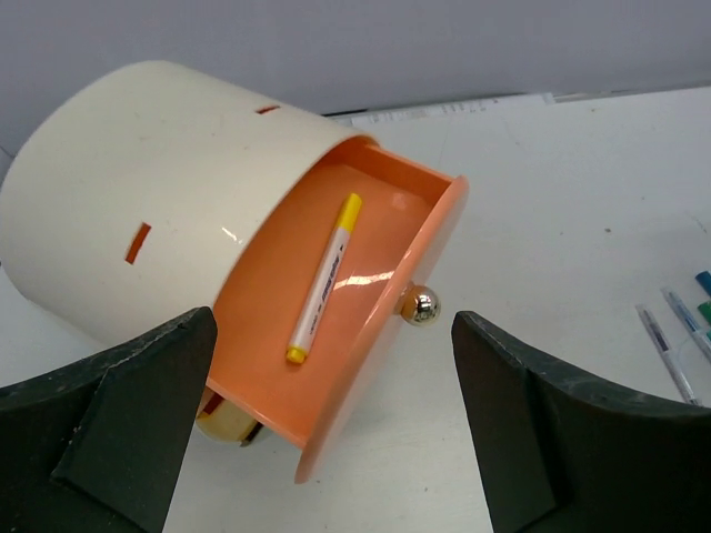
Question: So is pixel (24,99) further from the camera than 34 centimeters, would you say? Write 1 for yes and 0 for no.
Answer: 1

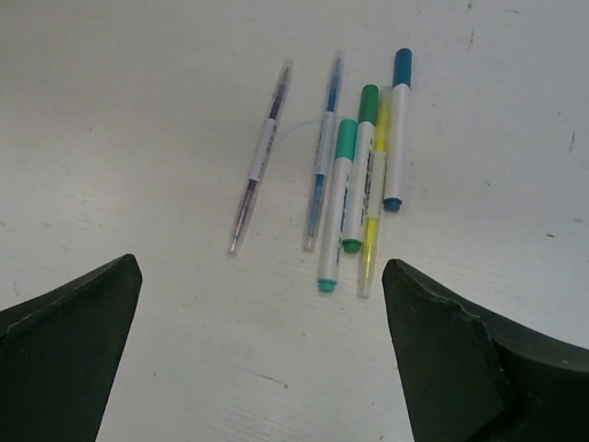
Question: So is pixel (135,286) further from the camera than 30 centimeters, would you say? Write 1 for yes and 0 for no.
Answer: 0

